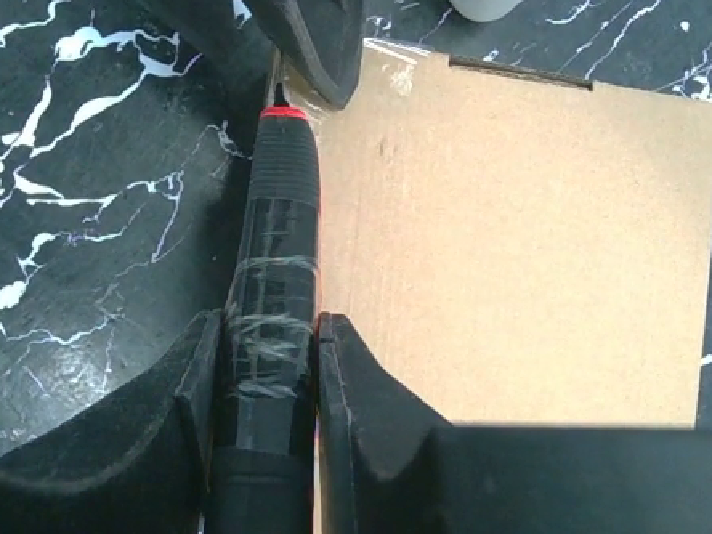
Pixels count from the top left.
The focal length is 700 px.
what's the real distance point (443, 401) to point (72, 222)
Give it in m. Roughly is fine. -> Around 0.17 m.
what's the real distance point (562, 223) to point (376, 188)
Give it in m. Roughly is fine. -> Around 0.07 m.
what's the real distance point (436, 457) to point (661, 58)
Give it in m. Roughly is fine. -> Around 0.36 m.
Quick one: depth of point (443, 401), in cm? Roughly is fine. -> About 26 cm.
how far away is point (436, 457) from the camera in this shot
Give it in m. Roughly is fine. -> The depth is 0.04 m.
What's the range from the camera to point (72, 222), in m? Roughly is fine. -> Around 0.29 m.
